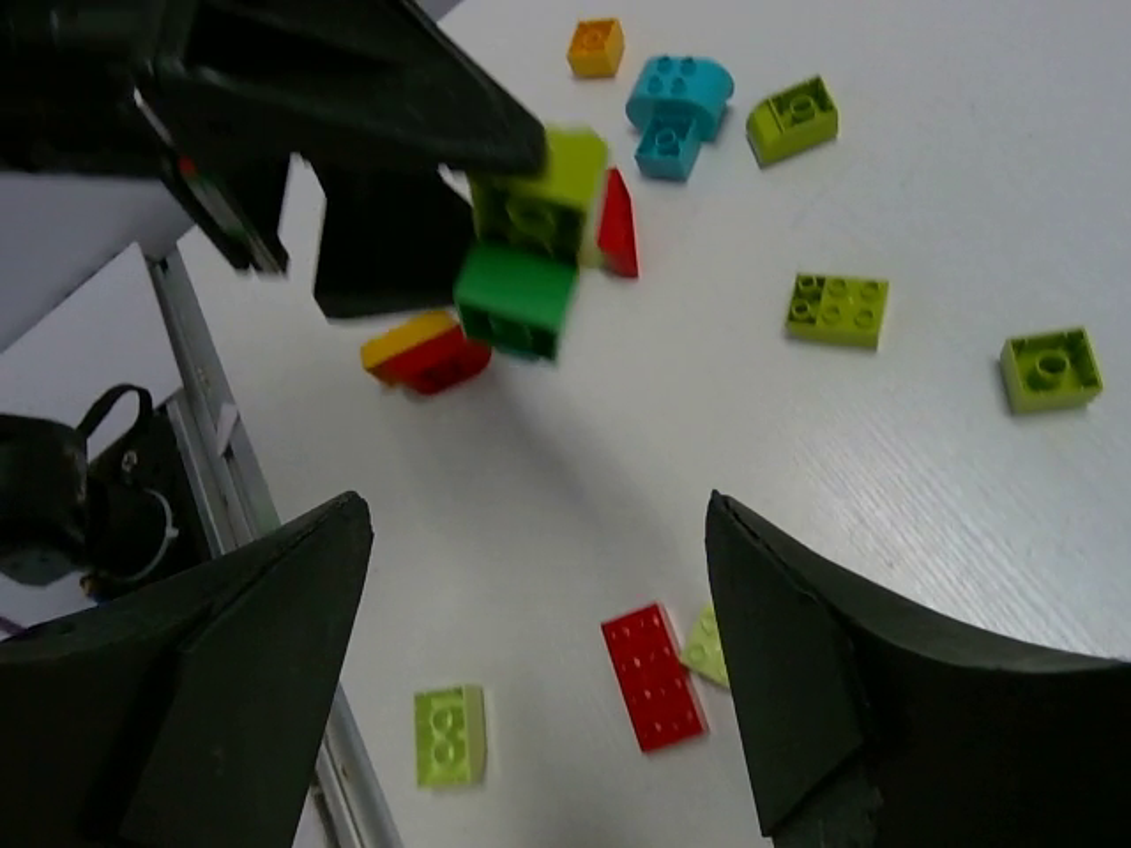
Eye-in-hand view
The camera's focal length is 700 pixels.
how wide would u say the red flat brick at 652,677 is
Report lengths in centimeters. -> 3.3
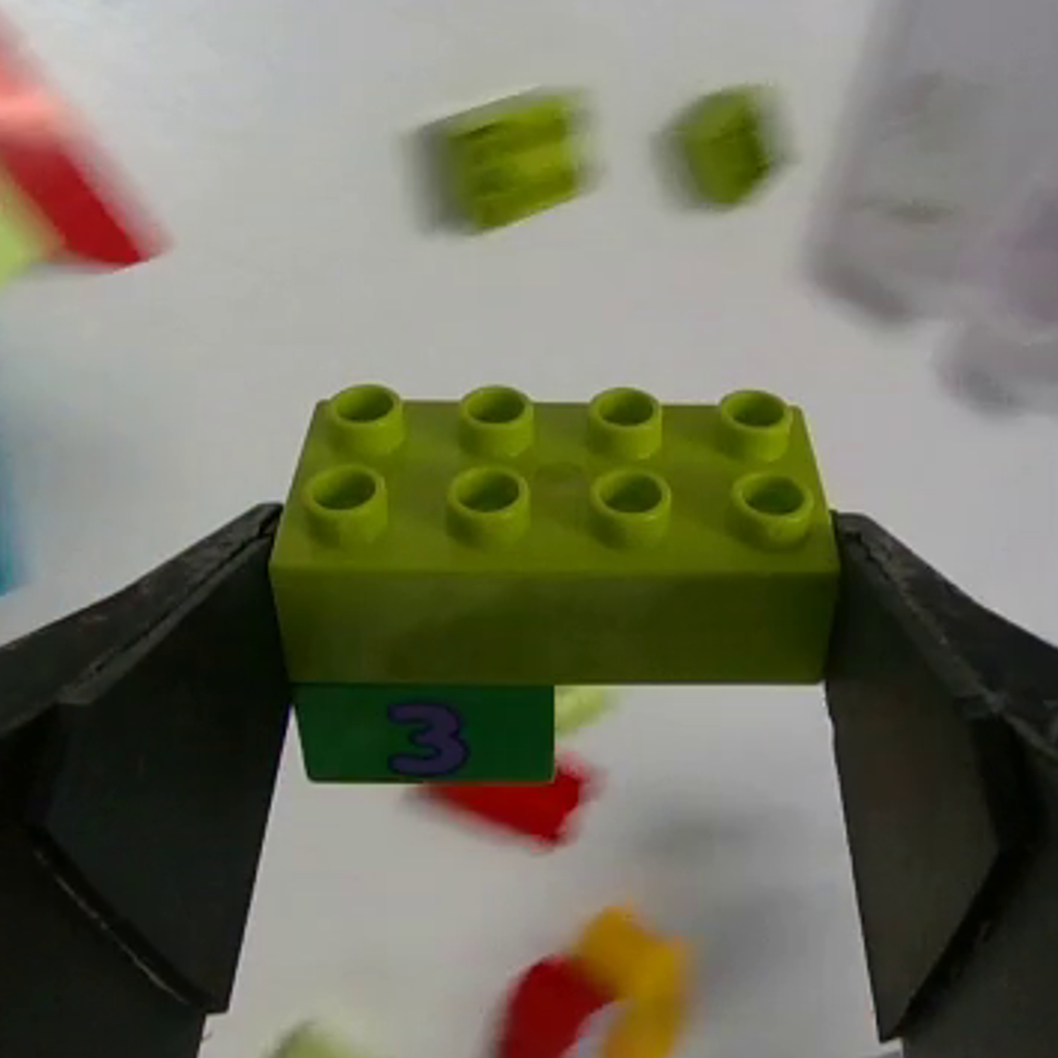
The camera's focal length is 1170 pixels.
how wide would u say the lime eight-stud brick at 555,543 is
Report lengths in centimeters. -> 3.4
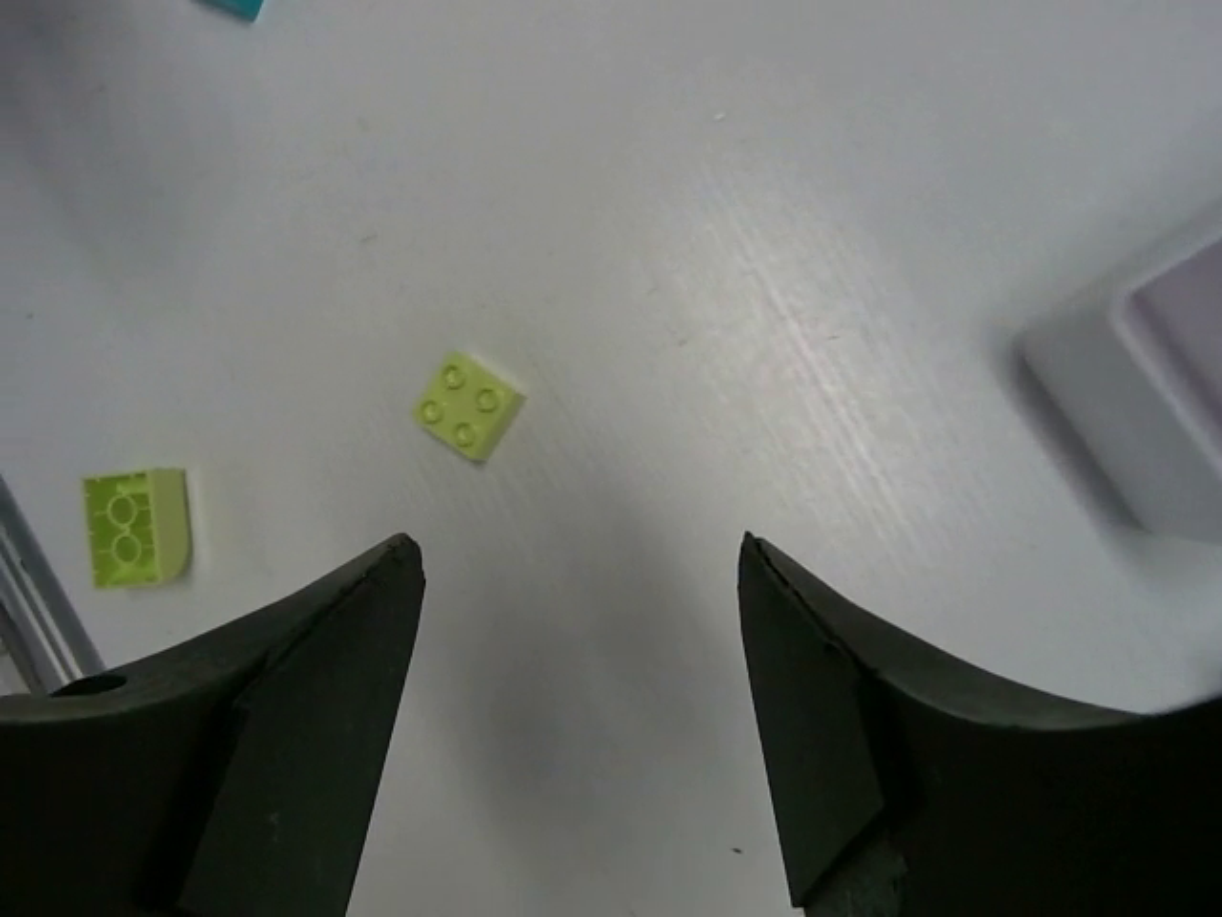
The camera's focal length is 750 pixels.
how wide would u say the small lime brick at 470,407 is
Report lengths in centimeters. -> 3.5
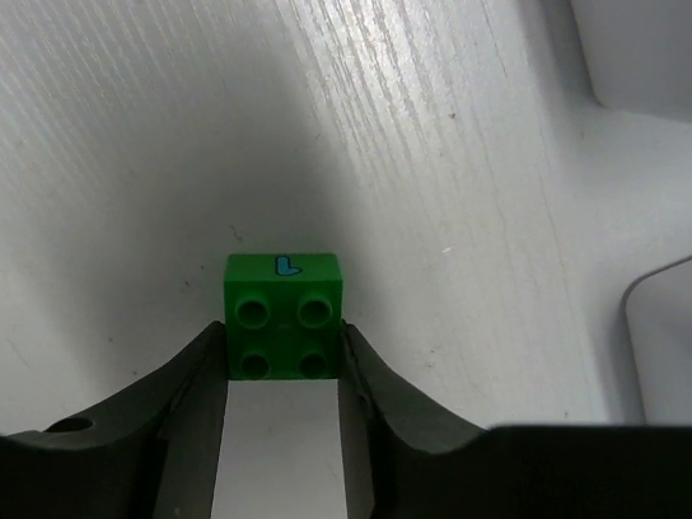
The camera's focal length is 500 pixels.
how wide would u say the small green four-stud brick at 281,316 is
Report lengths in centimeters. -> 3.1
